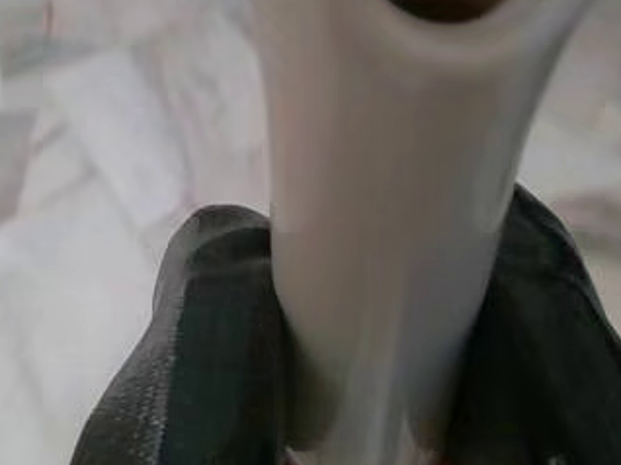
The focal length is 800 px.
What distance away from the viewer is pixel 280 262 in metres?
0.072

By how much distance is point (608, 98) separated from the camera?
1.101 metres

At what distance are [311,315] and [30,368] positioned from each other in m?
0.904

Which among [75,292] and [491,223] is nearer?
[491,223]

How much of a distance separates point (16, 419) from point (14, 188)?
0.329m

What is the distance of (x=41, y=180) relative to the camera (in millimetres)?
1063

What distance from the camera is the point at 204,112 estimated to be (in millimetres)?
1123

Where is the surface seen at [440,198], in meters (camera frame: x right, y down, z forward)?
(0.010, -0.003, 0.062)

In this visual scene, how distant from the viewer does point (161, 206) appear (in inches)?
40.52

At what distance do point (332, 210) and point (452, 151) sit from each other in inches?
0.41

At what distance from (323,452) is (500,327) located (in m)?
0.026

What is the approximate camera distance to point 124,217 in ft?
3.351

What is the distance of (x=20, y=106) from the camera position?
1.149m

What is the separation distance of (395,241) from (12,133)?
1.146 meters

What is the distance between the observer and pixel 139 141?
1096mm

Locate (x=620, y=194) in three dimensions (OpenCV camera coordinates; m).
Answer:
(0.389, -0.048, 1.002)

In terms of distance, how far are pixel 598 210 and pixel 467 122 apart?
0.992 meters

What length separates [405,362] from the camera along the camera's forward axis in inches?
2.95

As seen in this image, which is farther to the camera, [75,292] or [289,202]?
[75,292]

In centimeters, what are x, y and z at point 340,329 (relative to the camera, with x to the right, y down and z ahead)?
(0.3, 0.9, 7.2)
